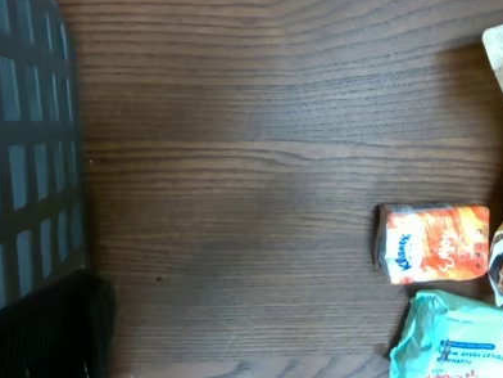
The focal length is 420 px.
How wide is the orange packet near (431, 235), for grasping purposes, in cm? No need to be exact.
That'd be about 5 centimeters.

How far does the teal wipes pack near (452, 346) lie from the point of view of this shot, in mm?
I'd estimate 294 millimeters.

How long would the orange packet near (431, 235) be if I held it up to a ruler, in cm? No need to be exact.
8 centimeters, roughly.

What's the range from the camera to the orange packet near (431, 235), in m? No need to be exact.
0.29 meters, roughly.

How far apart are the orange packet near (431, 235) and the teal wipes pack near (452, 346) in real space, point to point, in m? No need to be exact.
That's roughly 0.08 meters.

